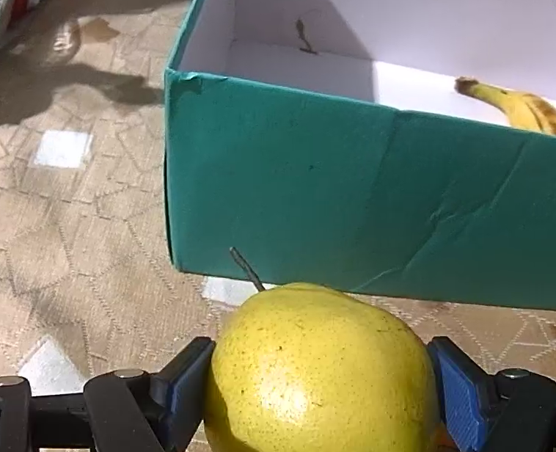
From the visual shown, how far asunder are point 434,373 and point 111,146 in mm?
239

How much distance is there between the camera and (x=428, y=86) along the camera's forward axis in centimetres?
37.8

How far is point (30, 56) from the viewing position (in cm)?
35.4

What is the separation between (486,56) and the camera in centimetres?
37.4

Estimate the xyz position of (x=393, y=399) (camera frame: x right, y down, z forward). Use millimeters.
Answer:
(23, 36, 107)

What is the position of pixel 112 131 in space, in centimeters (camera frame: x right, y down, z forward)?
(-9.8, -5.5, 31.0)

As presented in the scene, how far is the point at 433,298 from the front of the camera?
10.21 inches

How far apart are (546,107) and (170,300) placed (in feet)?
0.873

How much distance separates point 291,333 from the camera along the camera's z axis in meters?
0.116

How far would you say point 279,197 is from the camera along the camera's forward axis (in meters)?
0.213

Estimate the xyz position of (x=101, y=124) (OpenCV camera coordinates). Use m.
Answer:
(-0.106, -0.060, 0.314)

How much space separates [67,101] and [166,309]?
165mm

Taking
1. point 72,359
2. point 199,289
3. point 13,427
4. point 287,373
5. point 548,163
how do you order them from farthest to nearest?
point 199,289 → point 72,359 → point 548,163 → point 287,373 → point 13,427

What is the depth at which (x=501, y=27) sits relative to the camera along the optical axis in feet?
1.162

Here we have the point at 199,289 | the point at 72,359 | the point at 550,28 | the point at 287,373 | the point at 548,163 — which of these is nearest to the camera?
the point at 287,373

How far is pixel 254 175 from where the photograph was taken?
0.204m

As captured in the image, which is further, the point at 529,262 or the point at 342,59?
the point at 342,59

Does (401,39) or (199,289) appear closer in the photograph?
(199,289)

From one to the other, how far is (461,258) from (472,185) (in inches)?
1.83

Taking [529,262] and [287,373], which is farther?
[529,262]

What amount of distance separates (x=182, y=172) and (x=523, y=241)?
0.146 m

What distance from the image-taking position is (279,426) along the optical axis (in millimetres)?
106
